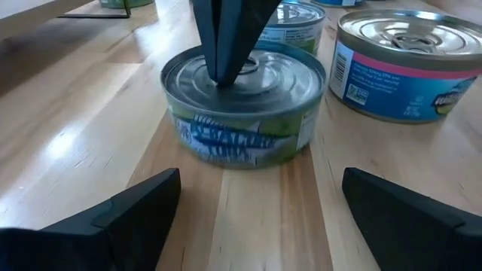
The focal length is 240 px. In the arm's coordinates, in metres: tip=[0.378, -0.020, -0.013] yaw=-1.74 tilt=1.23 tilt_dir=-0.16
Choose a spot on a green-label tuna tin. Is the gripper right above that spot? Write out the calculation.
Green-label tuna tin: at (245, 123)
Going straight down, the gripper lands at: (264, 186)
Offset right in the picture ≈ -0.009 m
Offset up in the picture ≈ 0.009 m
Picture right, in the arm's axes = (cos(yaw), sin(yaw)) = (cos(-1.74), sin(-1.74)) = (-0.168, -0.986)
Picture up, in the arm's axes = (-sin(yaw), cos(yaw)) = (0.986, -0.168)
Move = offset right × picture right + offset up × picture up = -0.009 × (-0.168, -0.986) + 0.009 × (0.986, -0.168) = (0.010, 0.007) m
New position = tip + move = (0.378, -0.020) + (0.010, 0.007) = (0.388, -0.013) m
Distance to move = √(0.010² + 0.007²) = 0.012 m
Lined up (within 0.02 m)? 0.012 < 0.02, so yes
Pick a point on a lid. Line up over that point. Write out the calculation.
Lid: at (276, 86)
Going straight down, the gripper lands at: (264, 186)
Offset right in the picture ≈ 0.006 m
Offset up in the picture ≈ 0.032 m
Picture right, in the arm's axes = (cos(yaw), sin(yaw)) = (cos(-1.74), sin(-1.74)) = (-0.168, -0.986)
Picture up, in the arm's axes = (-sin(yaw), cos(yaw)) = (0.986, -0.168)
Move = offset right × picture right + offset up × picture up = 0.006 × (-0.168, -0.986) + 0.032 × (0.986, -0.168) = (0.031, -0.011) m
New position = tip + move = (0.378, -0.020) + (0.031, -0.011) = (0.409, -0.031) m
Distance to move = √(0.031² + (-0.011)²) = 0.033 m
Lined up before the move (within 0.02 m)? 0.033 ≥ 0.02, so no
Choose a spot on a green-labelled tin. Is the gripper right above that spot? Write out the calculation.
Green-labelled tin: at (294, 28)
Going straight down, the gripper lands at: (264, 186)
Offset right in the picture ≈ 0.030 m
Offset up in the picture ≈ 0.129 m
Picture right, in the arm's axes = (cos(yaw), sin(yaw)) = (cos(-1.74), sin(-1.74)) = (-0.168, -0.986)
Picture up, in the arm's axes = (-sin(yaw), cos(yaw)) = (0.986, -0.168)
Move = offset right × picture right + offset up × picture up = 0.030 × (-0.168, -0.986) + 0.129 × (0.986, -0.168) = (0.122, -0.051) m
New position = tip + move = (0.378, -0.020) + (0.122, -0.051) = (0.500, -0.071) m
Distance to move = √(0.122² + (-0.051)²) = 0.132 m
Lined up (within 0.02 m)? 0.132 ≥ 0.02, so no
